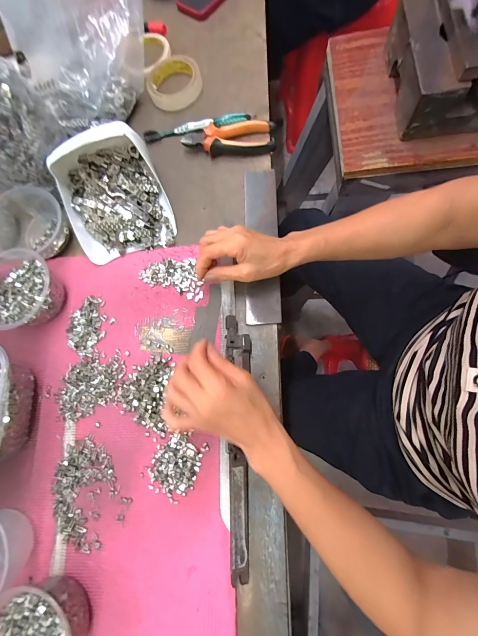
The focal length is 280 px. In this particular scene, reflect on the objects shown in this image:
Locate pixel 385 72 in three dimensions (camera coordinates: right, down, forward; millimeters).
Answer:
(263, -444, 511)

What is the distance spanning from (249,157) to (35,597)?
2.085 ft

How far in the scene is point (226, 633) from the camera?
1.039 ft

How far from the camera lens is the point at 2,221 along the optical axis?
19.21 inches

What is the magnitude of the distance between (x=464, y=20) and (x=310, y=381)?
2.075ft

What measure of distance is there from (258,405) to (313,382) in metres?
0.333

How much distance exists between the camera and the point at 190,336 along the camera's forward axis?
1.322 ft

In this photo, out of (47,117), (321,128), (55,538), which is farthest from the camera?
(321,128)

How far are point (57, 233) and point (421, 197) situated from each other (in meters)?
0.528

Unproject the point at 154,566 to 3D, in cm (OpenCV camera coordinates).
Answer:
(-10.2, 30.1, 34.2)

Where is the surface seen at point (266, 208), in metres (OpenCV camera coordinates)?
(0.042, -0.168, 0.435)

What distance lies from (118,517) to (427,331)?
504 mm

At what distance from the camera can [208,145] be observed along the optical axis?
0.461m

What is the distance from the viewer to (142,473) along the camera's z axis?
0.370m

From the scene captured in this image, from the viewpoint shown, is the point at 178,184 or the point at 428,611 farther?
the point at 178,184

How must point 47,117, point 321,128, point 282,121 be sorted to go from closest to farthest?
point 47,117
point 321,128
point 282,121

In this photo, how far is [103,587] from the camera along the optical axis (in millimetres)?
347

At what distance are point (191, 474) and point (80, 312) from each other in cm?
28.4

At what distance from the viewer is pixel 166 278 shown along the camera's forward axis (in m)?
0.425

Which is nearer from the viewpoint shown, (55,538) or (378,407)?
(55,538)

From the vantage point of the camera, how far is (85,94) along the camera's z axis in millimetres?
468

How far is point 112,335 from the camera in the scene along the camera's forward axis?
16.58 inches
